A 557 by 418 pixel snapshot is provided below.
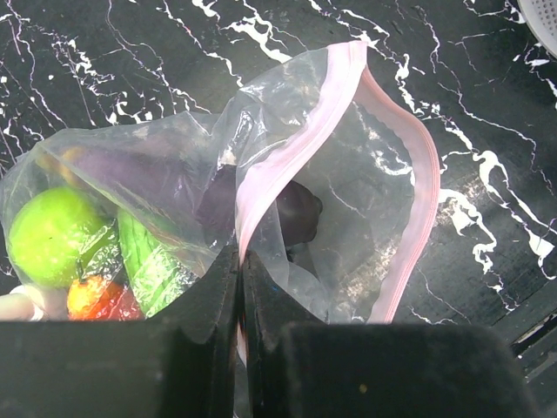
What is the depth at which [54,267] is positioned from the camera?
0.28 metres

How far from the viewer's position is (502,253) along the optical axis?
1.023ft

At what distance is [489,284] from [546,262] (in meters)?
0.05

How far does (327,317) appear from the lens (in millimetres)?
313

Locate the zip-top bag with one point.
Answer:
[171,192]

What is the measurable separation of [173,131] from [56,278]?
0.507 feet

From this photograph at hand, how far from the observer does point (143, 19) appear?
32.7cm

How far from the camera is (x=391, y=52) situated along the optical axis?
0.32 meters

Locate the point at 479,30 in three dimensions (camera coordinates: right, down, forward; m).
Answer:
(0.161, -0.143, 0.315)

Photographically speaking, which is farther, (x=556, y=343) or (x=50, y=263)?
(x=556, y=343)

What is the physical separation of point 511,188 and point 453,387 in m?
0.33

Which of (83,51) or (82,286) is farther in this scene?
(83,51)

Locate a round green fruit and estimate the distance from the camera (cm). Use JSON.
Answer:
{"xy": [53, 235], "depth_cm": 27.2}

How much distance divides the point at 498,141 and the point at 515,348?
0.544 feet

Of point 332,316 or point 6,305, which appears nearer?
point 6,305

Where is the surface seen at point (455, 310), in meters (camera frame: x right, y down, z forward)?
(0.141, 0.081, 0.313)

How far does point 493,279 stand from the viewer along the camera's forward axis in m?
0.31

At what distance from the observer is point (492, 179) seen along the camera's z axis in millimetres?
313

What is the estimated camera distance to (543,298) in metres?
0.31
